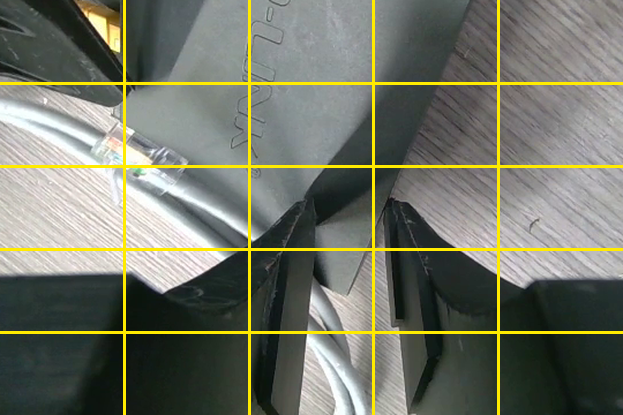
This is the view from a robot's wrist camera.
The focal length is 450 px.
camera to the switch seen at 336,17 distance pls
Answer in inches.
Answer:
About 4.8 in
